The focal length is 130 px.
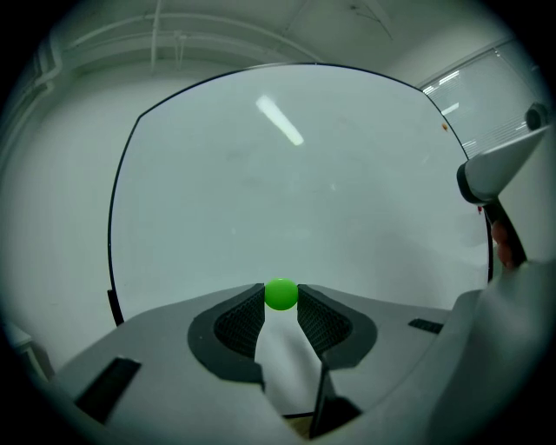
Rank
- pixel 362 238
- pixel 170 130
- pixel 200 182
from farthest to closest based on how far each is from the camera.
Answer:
pixel 170 130 → pixel 200 182 → pixel 362 238

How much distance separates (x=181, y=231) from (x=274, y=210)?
0.150 meters

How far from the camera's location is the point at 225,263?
0.550 ft

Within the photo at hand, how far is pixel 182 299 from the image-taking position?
16.0cm

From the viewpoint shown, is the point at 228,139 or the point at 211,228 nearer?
the point at 211,228

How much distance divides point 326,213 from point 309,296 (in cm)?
11.8

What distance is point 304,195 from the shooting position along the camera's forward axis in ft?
0.584

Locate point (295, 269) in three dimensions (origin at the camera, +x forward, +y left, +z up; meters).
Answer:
(0.163, -0.022, -0.063)

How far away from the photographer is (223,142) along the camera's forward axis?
199 millimetres

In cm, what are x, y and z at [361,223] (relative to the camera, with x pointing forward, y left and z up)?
(16.9, -11.8, -0.4)

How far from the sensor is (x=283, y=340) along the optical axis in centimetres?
14.8

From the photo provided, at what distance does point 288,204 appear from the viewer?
0.581 feet

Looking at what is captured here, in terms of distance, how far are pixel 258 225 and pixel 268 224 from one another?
0.013m

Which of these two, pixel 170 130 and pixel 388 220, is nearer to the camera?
pixel 388 220

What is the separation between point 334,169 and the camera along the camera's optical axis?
7.21 inches

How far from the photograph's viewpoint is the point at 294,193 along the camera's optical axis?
17.9 centimetres

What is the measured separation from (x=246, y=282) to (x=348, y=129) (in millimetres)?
305

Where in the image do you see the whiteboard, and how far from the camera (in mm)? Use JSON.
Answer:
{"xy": [295, 183], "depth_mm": 182}

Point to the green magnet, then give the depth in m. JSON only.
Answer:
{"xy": [281, 295], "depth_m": 0.100}
